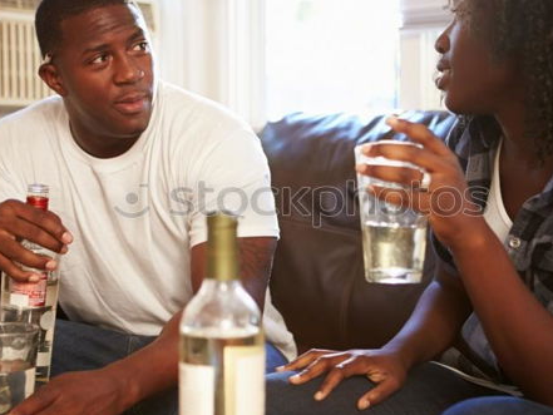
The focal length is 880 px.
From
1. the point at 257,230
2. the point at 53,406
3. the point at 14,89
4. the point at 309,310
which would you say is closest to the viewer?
the point at 53,406

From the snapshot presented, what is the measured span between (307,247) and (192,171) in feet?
1.82

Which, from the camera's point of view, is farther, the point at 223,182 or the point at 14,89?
the point at 14,89

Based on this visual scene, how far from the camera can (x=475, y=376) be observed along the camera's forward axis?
1498 millimetres

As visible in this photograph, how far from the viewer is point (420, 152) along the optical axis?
1043 mm

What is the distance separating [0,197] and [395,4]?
168 cm

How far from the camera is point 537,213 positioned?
51.0 inches

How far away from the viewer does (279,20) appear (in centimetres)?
335

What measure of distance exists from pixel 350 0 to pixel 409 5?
19.3 inches

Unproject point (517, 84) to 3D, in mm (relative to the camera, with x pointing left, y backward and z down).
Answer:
(-373, -1359, -190)

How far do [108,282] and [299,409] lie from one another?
602 millimetres

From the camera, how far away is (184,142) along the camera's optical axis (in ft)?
5.55

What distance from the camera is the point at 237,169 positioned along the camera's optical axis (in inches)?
64.7

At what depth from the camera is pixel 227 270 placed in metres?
0.77

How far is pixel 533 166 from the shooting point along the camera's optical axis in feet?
4.52

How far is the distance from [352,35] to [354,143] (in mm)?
1051

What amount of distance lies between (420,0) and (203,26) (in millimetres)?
1044

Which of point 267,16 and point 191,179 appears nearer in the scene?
point 191,179

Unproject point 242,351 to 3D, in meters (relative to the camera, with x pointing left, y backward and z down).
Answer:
(0.03, -0.79, 0.13)

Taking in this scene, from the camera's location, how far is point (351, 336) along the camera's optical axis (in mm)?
2001

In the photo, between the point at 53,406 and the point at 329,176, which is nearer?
the point at 53,406

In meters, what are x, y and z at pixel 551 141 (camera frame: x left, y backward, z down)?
(-0.41, -1.30, -0.10)

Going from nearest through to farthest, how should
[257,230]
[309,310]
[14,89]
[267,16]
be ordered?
[257,230], [309,310], [14,89], [267,16]
